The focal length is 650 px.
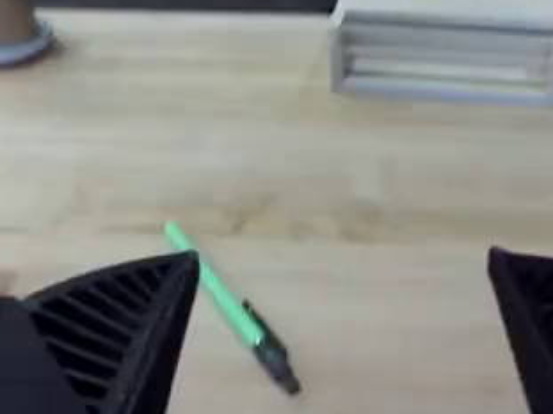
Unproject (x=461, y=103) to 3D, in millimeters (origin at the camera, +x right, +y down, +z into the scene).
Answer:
(146, -82, 502)

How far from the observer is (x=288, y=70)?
559mm

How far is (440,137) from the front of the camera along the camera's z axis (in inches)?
18.59

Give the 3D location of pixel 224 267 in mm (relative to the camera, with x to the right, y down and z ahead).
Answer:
(-30, 36, 391)

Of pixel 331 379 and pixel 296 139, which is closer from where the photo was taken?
pixel 331 379

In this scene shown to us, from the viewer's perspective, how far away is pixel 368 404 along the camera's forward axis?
0.315m

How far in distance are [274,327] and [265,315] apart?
0.010 m

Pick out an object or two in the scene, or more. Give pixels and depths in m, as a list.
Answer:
- pen (228, 308): 0.356 m

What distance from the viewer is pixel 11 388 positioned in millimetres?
123

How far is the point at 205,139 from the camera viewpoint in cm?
49.0

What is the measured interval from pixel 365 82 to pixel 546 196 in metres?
0.174

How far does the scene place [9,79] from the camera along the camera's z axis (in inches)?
22.58

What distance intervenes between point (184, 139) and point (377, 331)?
22.3cm

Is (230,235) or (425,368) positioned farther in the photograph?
(230,235)

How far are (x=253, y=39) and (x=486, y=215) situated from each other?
29.6cm

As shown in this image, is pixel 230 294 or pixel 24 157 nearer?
pixel 230 294

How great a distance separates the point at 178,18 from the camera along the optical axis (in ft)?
2.117

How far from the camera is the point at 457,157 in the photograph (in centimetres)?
45.2
